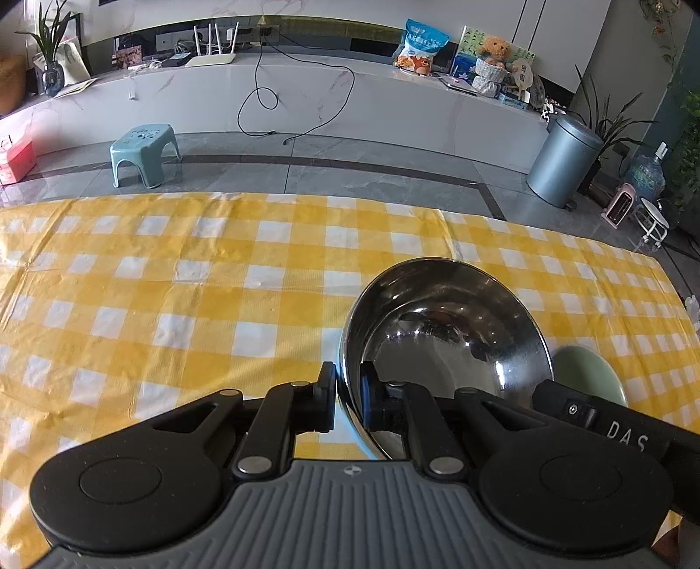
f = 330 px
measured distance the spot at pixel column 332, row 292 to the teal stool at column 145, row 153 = 97.6 centimetres
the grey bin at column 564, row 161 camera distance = 112.7 centimetres
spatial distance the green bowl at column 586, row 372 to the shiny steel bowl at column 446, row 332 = 13.1 centimetres
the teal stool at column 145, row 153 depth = 83.4 centimetres
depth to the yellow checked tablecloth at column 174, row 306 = 22.9 centimetres
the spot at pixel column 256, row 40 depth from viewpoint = 105.1 centimetres
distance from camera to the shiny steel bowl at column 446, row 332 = 19.9 centimetres
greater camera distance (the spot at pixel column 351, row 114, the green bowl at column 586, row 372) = the spot at pixel column 351, row 114
